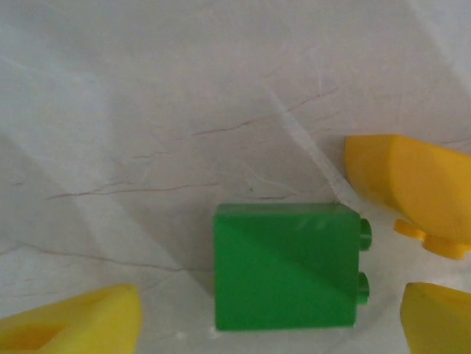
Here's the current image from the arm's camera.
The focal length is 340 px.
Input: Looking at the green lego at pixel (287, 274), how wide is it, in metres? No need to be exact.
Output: 0.04 m.
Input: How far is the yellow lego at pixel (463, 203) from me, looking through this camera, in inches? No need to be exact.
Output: 3 in.
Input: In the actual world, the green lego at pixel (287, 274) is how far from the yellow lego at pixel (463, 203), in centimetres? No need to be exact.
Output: 4 cm.
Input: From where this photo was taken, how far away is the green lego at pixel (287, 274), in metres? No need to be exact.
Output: 0.09 m.
